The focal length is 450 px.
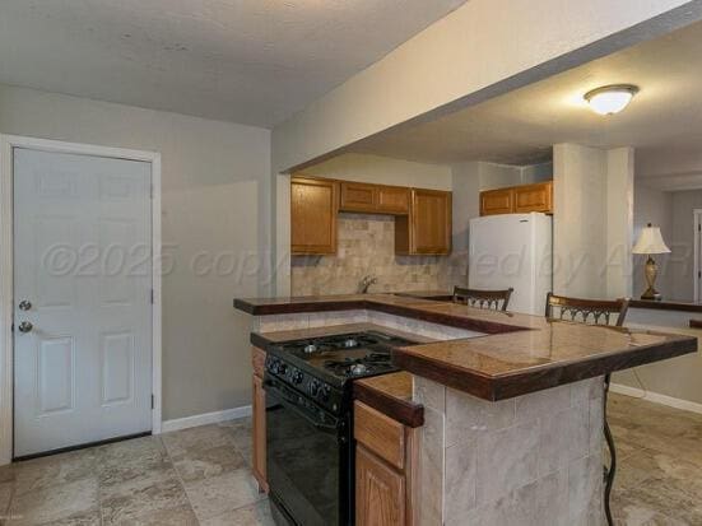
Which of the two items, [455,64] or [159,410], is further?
[159,410]

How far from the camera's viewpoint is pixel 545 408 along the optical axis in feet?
4.48

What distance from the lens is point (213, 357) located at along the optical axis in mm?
3568

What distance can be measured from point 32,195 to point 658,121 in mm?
4470

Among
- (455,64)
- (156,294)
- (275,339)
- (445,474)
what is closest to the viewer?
(445,474)

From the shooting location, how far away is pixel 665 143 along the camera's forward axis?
3.97m

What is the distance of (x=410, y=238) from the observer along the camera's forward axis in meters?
4.58

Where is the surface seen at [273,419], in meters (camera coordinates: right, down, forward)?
(-0.36, 0.74, 2.11)

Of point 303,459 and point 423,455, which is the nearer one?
point 423,455

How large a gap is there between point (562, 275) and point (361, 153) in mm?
2207

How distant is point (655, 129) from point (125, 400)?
4587 millimetres

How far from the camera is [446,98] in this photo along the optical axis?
1.82m

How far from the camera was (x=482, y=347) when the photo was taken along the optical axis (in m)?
1.29

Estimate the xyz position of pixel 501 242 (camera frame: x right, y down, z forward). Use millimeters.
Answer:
(1395, -189, 4088)

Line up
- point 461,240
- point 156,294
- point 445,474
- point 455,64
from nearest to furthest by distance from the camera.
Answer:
point 445,474, point 455,64, point 156,294, point 461,240

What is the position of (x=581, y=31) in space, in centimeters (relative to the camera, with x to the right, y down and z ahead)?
(70, -70, 132)

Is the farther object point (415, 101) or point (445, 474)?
point (415, 101)

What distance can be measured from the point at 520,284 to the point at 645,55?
2.08 m

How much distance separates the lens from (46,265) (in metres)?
3.01

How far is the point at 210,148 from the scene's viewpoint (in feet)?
11.6

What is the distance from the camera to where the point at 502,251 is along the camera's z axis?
4.08 metres

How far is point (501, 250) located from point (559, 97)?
1575 mm

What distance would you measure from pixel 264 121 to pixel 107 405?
7.78 ft
